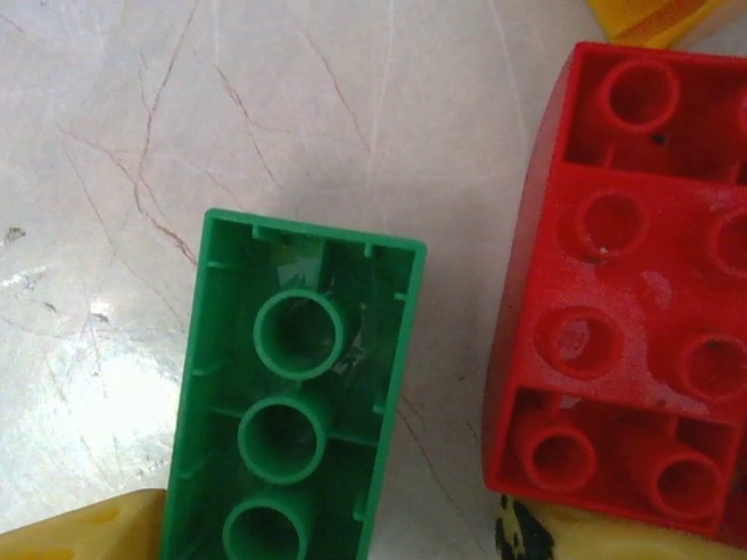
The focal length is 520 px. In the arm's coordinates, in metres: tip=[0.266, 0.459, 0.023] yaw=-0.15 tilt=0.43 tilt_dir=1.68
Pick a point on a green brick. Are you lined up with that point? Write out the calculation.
Green brick: at (292, 438)
Spot straight below the gripper: (333, 516)
Gap right in the picture ≈ -0.007 m
Gap up in the picture ≈ 0.015 m
Picture right, in the arm's axes = (cos(yaw), sin(yaw)) = (cos(-0.15), sin(-0.15)) = (0.989, -0.149)
Picture up, in the arm's axes = (-sin(yaw), cos(yaw)) = (0.149, 0.989)
Move = gap right × picture right + gap up × picture up = -0.007 × (0.989, -0.149) + 0.015 × (0.149, 0.989) = (-0.005, 0.016) m
Target = tip + move = (0.266, 0.459) + (-0.005, 0.016) = (0.261, 0.475) m
Distance to move = √((-0.005)² + 0.016²) = 0.017 m
Lined up (within 0.02 m)? 0.017 < 0.02, so yes
